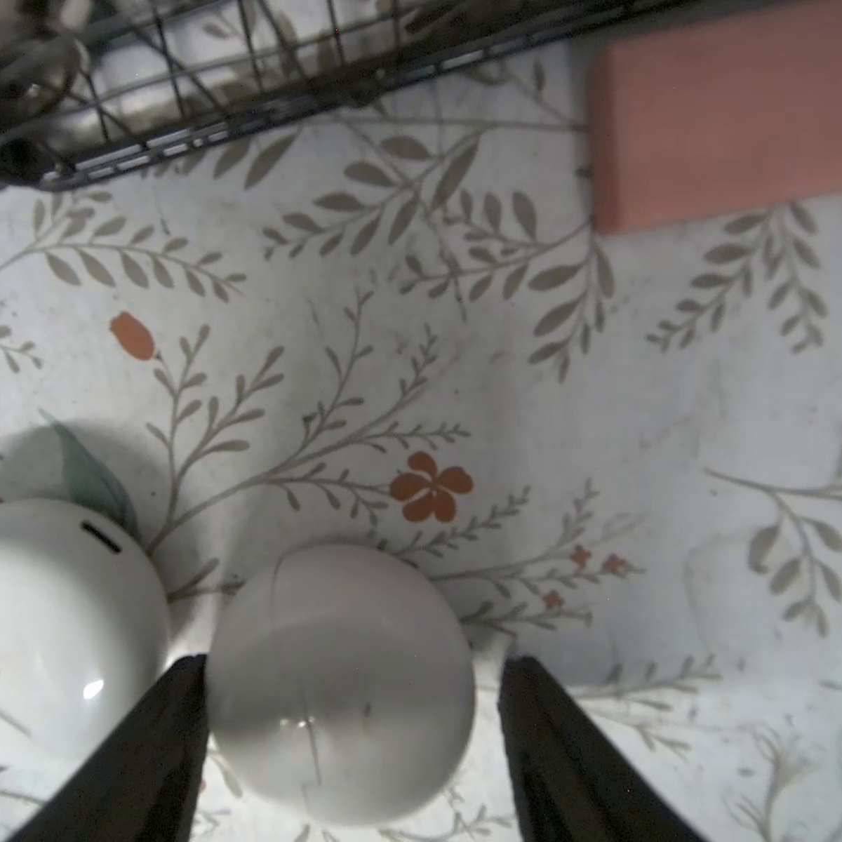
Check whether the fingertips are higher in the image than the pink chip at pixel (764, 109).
No.
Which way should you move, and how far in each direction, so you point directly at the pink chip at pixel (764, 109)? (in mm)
57mm to the right; 94mm up.
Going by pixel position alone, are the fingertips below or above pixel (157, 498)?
Below.
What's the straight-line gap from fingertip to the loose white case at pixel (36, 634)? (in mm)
Approx. 60mm.
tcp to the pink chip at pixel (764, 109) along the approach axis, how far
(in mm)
Approx. 16mm.
